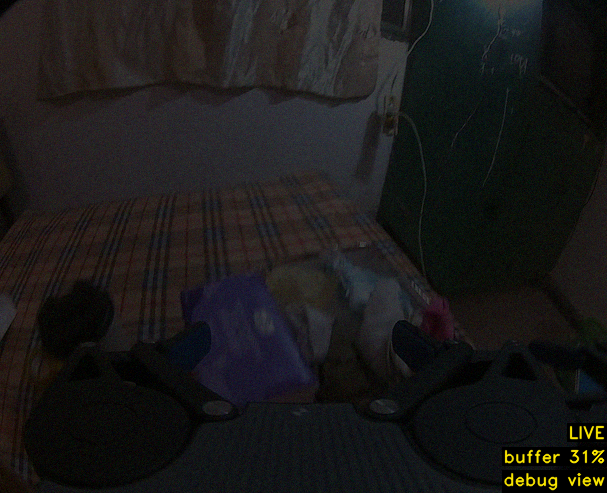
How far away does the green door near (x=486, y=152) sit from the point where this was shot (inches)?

25.4 in

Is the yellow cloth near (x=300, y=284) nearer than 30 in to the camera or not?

yes

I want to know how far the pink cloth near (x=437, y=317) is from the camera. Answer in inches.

11.9 in

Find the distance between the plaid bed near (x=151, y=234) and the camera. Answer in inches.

18.1 in

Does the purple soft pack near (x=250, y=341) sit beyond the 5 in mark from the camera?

yes

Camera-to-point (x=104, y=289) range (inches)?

13.8 in

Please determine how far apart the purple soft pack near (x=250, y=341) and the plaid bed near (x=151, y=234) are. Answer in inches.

13.2 in

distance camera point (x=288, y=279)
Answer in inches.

13.4 in

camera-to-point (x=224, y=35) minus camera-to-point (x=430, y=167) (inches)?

-9.5 in

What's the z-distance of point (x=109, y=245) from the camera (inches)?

16.8 in

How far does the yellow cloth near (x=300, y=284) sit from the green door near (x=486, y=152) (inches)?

27.3 in

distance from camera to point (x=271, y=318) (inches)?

10.5 in

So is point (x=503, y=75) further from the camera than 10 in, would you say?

yes

